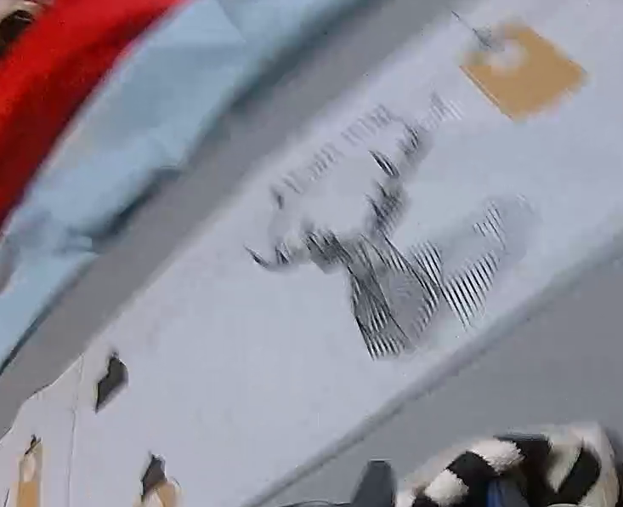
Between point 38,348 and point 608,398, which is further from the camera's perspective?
point 38,348

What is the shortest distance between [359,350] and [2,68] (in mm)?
777

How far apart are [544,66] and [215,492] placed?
357mm

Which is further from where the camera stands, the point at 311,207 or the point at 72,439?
the point at 72,439

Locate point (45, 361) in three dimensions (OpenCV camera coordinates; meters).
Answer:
(-0.351, 0.127, 0.769)

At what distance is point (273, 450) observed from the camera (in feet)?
1.223

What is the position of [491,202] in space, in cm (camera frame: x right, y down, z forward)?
(10.4, -3.1, 35.9)

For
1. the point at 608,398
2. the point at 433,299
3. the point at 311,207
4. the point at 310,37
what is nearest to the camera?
the point at 608,398

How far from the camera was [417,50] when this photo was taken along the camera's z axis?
529mm

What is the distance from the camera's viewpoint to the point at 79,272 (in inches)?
32.81

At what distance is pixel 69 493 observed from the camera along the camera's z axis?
540 mm

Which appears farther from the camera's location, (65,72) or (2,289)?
(2,289)

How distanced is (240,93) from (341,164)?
26.7 cm

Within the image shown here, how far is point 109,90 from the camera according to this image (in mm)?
779

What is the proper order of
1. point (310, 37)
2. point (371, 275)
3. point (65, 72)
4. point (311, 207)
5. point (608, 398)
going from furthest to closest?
point (65, 72)
point (310, 37)
point (311, 207)
point (371, 275)
point (608, 398)

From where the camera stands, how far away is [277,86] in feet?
2.278

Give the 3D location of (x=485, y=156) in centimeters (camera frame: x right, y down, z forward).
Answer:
(10.7, -6.2, 38.7)

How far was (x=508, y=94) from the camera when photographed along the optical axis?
0.408 metres

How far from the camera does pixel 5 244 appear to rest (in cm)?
90.4

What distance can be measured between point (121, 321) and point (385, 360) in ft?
1.249

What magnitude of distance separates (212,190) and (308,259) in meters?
0.232

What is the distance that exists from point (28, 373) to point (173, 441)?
44.2cm

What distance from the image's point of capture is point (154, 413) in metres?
0.501
